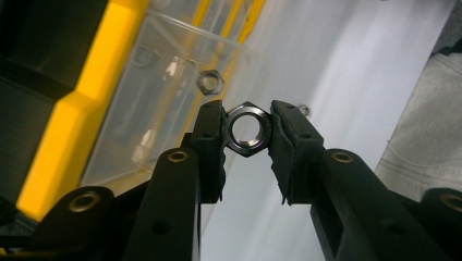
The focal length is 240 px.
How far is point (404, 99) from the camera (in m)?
0.39
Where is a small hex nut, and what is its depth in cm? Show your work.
Position in the image: (245, 148)
Opposite edges: (236, 152), (258, 107)
Span in the image = sqrt((258 - 236)**2 + (152 - 107)**2) = 50 px
Real span ~ 2.3 cm
Depth = focal length * real span / span in the image = 240 * 2.3 / 50 = 11.0 cm
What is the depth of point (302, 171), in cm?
8.5
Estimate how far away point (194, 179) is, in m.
0.07
